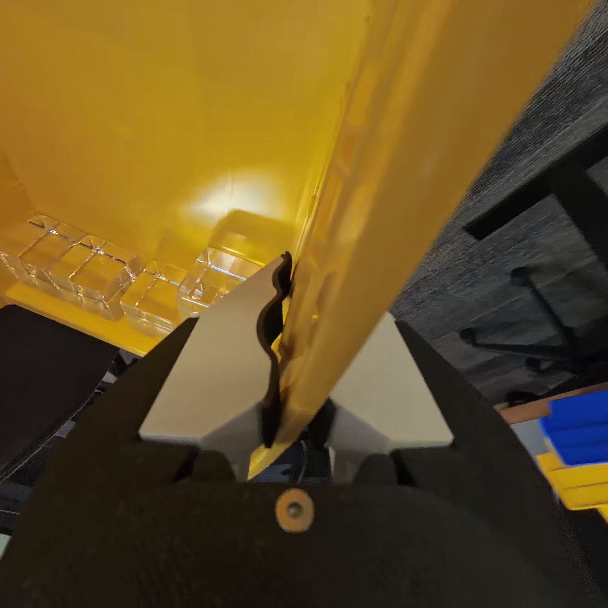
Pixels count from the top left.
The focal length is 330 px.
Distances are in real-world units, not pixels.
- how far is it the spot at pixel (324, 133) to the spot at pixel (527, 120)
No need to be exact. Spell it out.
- One hundred centimetres
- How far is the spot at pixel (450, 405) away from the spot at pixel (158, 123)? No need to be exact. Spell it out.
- Sixteen centimetres
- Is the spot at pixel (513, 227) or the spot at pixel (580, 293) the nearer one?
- The spot at pixel (513, 227)
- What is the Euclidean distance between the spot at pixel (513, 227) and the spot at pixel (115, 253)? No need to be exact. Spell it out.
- One hundred twenty-two centimetres
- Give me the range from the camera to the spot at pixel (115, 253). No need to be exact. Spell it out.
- Twenty-two centimetres
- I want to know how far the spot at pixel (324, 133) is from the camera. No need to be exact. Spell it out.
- Thirteen centimetres
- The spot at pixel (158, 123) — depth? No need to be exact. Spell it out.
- Fourteen centimetres
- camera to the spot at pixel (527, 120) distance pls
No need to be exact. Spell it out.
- Eighty-three centimetres
